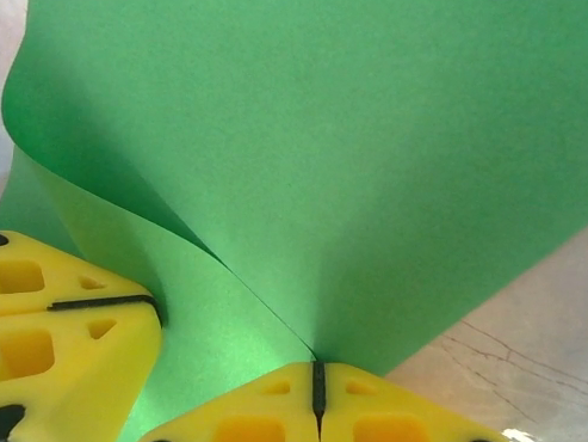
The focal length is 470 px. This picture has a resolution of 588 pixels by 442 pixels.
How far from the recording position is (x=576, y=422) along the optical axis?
7.1 centimetres

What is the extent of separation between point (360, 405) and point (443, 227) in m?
0.030

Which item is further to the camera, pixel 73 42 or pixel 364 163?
pixel 73 42

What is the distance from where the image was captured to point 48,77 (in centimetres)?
9.9

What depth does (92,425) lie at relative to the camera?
9.2 cm

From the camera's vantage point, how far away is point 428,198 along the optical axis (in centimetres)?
6.7

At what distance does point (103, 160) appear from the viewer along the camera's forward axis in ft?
0.334

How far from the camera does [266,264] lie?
90mm

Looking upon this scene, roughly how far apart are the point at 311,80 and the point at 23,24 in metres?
0.066

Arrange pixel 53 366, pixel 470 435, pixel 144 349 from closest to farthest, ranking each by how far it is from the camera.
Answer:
1. pixel 470 435
2. pixel 53 366
3. pixel 144 349

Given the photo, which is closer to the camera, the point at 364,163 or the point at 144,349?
the point at 364,163

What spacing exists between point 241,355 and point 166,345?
0.080ft

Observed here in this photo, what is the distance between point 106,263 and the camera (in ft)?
0.381

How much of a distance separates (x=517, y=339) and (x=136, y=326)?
2.95 inches

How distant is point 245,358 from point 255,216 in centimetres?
3.8

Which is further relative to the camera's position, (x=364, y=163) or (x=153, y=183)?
(x=153, y=183)

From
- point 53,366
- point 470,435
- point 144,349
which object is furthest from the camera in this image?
point 144,349

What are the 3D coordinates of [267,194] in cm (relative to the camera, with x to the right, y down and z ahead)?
(-0.5, -0.5, 8.3)

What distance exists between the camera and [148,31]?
8.0cm

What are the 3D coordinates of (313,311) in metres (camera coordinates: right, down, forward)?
(0.004, 0.017, 0.090)

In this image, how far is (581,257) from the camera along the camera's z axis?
6.0 centimetres

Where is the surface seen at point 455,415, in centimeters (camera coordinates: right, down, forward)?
(2.4, 2.9, 6.9)
